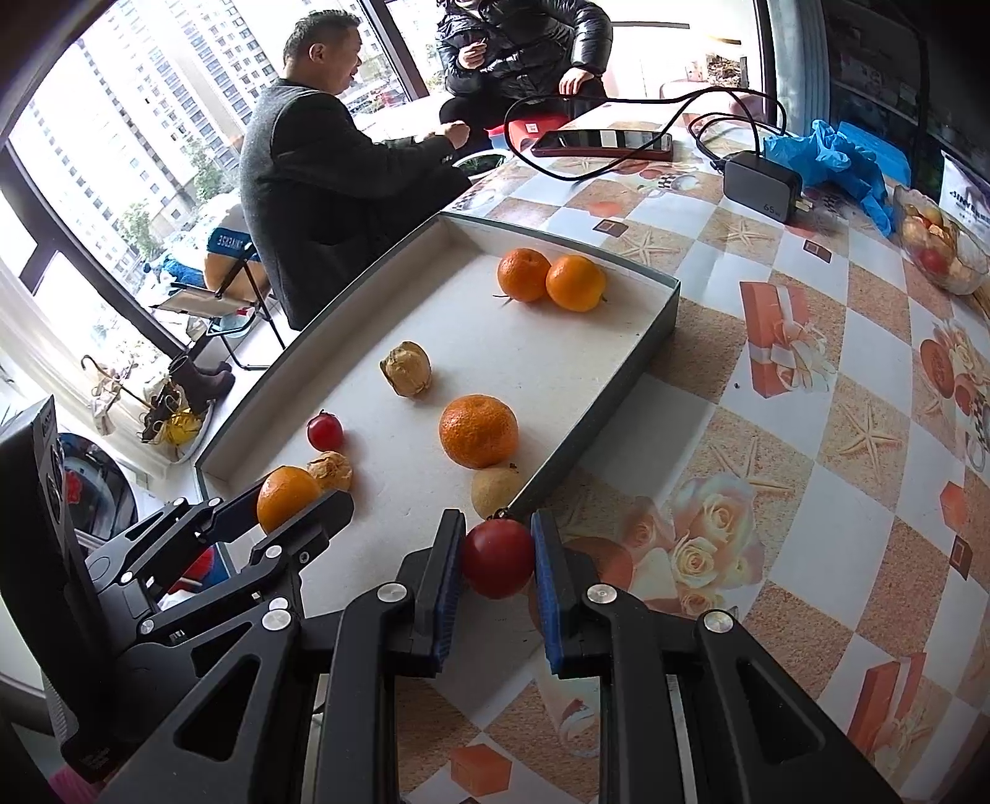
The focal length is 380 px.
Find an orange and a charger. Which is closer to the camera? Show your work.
Orange: pixel (479, 431), depth ≈ 17.0 cm
Charger: pixel (758, 182), depth ≈ 21.0 cm
Compare the depths: 17.0 < 21.0
Closer to the camera: orange
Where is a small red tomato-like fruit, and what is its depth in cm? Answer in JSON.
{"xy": [496, 554], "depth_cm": 10.3}
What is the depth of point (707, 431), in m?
0.169
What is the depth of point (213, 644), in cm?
6.8
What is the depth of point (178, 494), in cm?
115.7
